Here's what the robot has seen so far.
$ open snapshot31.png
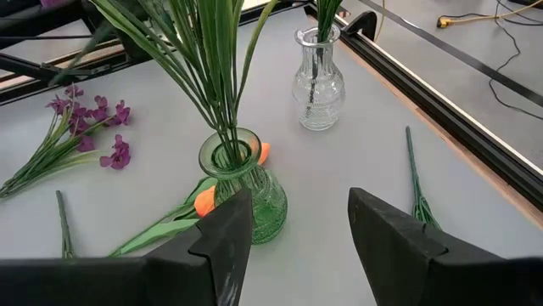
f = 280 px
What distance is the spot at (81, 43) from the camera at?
667mm.
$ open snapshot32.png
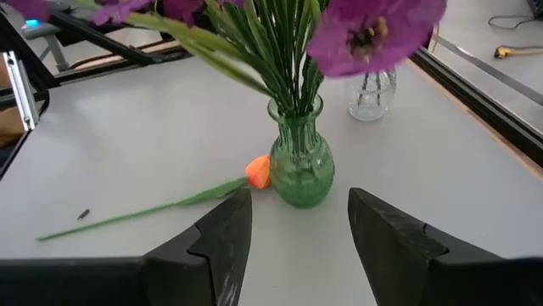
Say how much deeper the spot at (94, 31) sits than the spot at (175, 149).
130mm.
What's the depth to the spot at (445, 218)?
296mm.
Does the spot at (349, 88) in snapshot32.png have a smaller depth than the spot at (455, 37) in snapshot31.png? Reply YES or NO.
YES.
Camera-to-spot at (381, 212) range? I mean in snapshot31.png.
81mm.
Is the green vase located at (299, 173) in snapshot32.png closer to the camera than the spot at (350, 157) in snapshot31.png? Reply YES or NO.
YES.
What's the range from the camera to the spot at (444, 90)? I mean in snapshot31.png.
1747mm.
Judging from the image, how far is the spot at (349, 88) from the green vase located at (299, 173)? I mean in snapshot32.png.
187mm.
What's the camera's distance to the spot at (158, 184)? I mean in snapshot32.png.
385mm.
